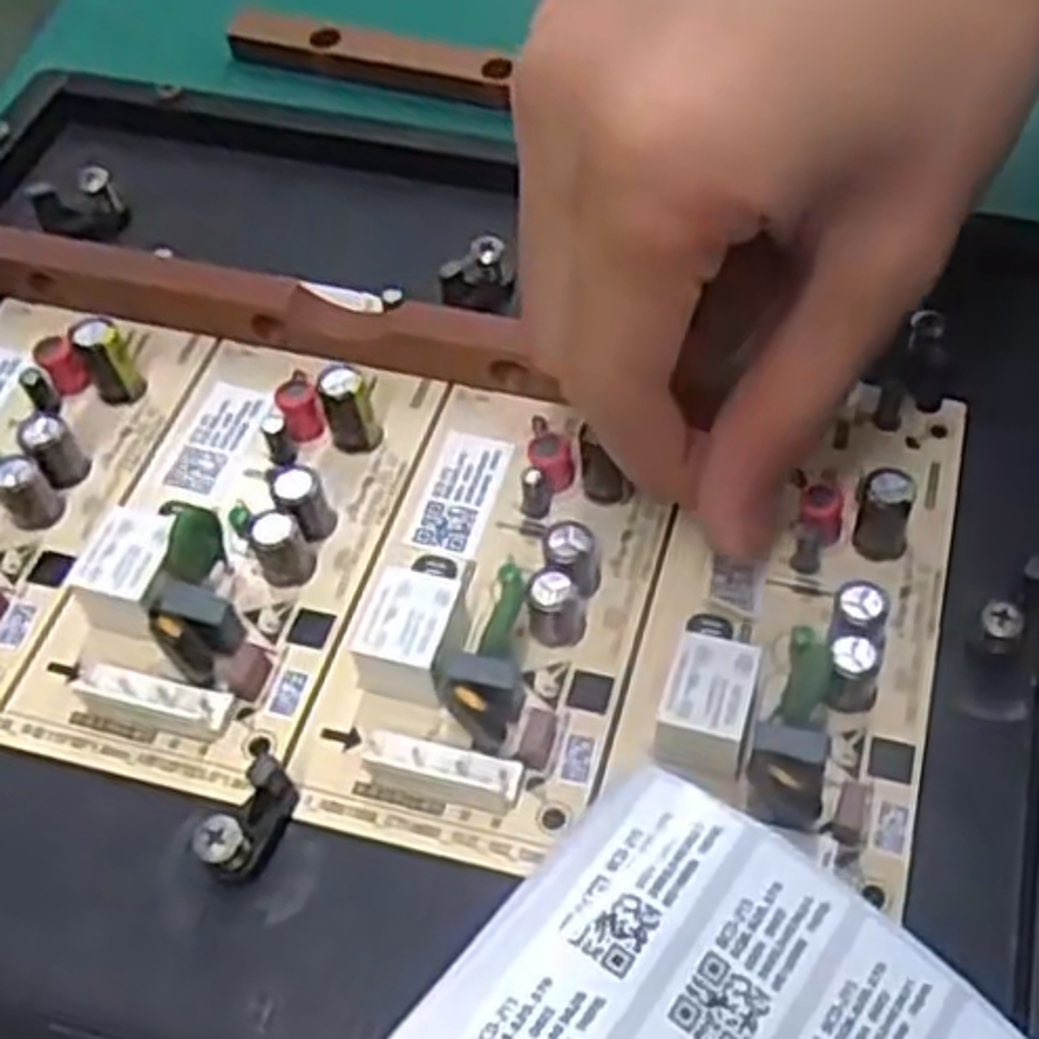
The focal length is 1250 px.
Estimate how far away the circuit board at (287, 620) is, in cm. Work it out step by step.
Opposite edges: (308, 357), (124, 775)
Actual span ≈ 9.1 cm
Apparent span = sqrt((308 - 124)^2 + (775 - 357)^2) = 457 px
Distance = focal length * actual span / apparent span = 1250 * 9.1 / 457 = 24.9 cm
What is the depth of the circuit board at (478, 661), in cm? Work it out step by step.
Opposite edges: (562, 407), (376, 837)
Actual span ≈ 8.9 cm
Apparent span = sqrt((562 - 376)^2 + (837 - 407)^2) = 469 px
Distance = focal length * actual span / apparent span = 1250 * 8.9 / 469 = 23.7 cm
